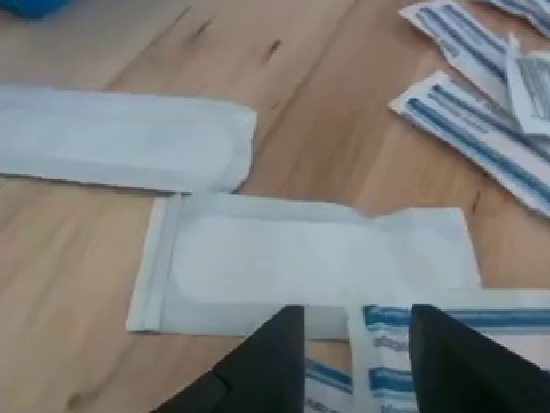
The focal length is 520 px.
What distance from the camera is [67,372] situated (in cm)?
11.5

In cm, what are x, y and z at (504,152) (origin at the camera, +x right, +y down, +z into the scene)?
(7.6, -1.8, 16.8)

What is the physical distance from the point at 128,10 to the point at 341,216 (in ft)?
0.381

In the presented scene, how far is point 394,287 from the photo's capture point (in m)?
0.134

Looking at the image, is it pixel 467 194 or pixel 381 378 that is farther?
pixel 467 194

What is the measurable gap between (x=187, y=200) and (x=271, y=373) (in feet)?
0.267

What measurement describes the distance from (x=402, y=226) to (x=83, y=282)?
0.086 metres

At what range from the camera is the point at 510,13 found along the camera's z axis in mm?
224

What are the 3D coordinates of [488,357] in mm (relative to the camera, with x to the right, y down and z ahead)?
(33, 23, 76)

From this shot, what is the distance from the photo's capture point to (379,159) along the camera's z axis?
163 millimetres

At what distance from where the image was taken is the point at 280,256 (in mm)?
137

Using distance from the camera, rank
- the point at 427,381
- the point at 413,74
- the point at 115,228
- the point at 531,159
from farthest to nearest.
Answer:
the point at 413,74, the point at 531,159, the point at 115,228, the point at 427,381

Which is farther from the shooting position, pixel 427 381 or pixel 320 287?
pixel 320 287

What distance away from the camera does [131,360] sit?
0.384 ft

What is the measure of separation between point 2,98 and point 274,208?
0.090m

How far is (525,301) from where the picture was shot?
5.24 inches

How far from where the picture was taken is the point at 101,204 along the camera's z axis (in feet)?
0.472
